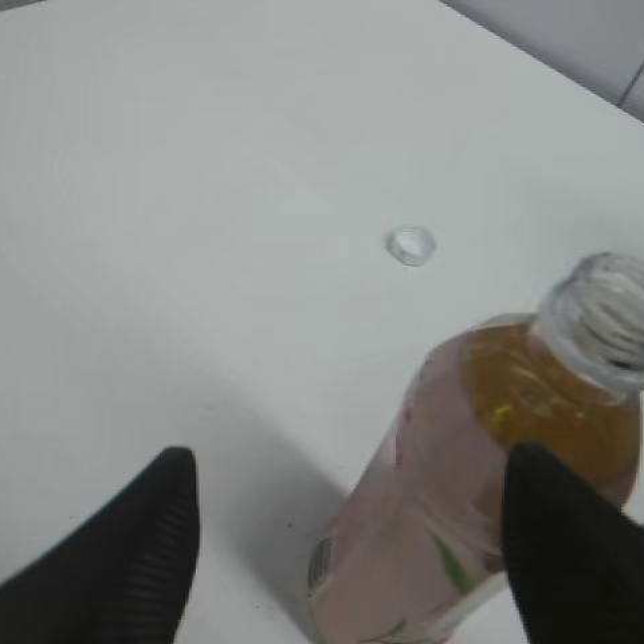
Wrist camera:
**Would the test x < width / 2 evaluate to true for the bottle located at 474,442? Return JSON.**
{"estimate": "no"}

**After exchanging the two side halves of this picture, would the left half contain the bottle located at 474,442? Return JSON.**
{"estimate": "yes"}

